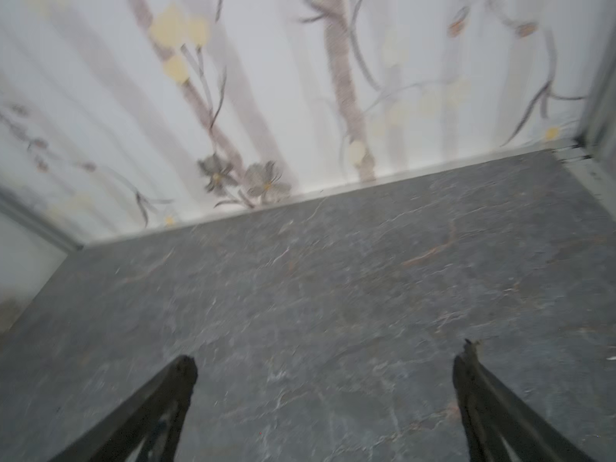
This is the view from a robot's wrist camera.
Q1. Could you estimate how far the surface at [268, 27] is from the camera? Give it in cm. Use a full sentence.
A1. Looking through the camera, the surface at [268, 27] is about 38.1 cm away.

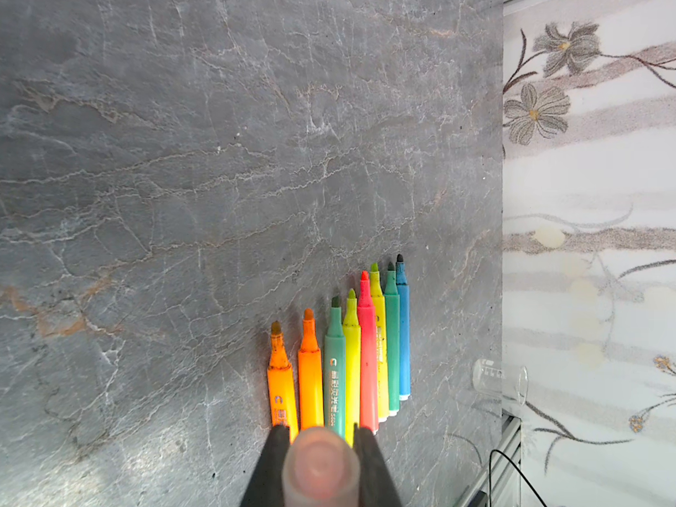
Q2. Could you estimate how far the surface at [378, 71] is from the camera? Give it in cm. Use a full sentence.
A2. Looking through the camera, the surface at [378, 71] is about 31.4 cm away.

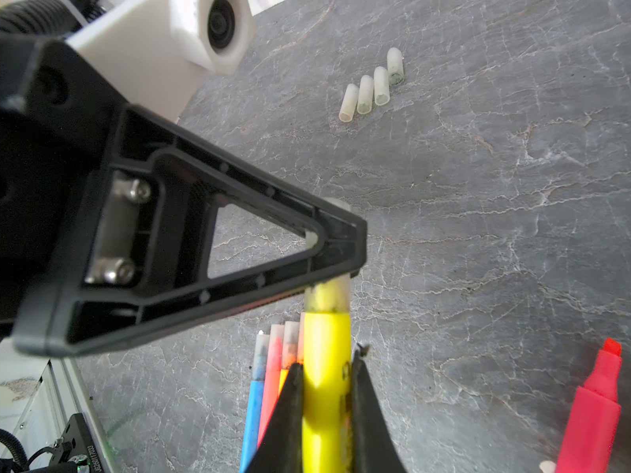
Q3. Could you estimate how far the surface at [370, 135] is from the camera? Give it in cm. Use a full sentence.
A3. Looking through the camera, the surface at [370, 135] is about 26.5 cm away.

